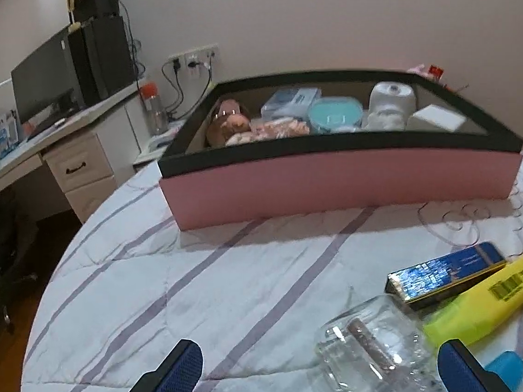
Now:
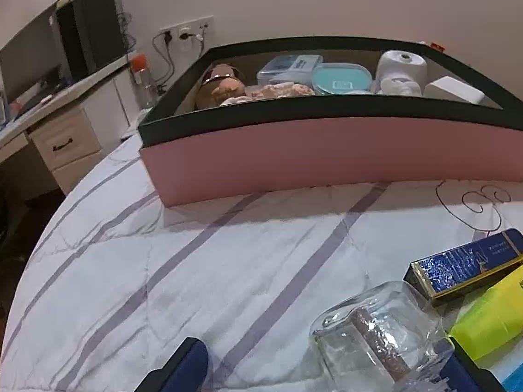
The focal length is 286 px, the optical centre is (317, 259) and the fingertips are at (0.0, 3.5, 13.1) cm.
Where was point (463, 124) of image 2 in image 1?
[443, 152]
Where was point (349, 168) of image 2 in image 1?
[342, 196]
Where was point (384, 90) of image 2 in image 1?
[370, 125]
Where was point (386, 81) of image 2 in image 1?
[372, 116]
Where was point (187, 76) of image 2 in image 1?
[198, 113]
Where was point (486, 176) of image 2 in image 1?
[469, 196]
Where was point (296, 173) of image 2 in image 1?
[294, 201]
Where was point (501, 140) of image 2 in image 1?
[480, 163]
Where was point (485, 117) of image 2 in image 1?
[463, 143]
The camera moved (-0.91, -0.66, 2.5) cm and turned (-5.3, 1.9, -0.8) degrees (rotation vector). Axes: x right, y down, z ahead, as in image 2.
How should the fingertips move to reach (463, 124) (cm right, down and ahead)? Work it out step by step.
In image 1: (443, 152)
Lens distortion: too large to triangulate
Depth by eye ≈ 14.3 cm
Right of the camera ≈ 8.9 cm
Down from the camera ≈ -8.2 cm
From the fingertips = (right, down, depth) - fingertips = (8.9, -8.2, 14.3) - (0.0, 3.5, 13.1) = (8.9, -11.7, 1.2) cm
Would closing now pinch that exact spot? no
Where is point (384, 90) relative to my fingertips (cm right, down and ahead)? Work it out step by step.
In image 1: (370, 125)
Lens distortion: too large to triangulate
Depth by eye ≈ 16.5 cm
Right of the camera ≈ 4.6 cm
Down from the camera ≈ -11.4 cm
From the fingertips = (right, down, depth) - fingertips = (4.6, -11.4, 16.5) - (0.0, 3.5, 13.1) = (4.6, -14.9, 3.4) cm
Would closing now pinch that exact spot? no
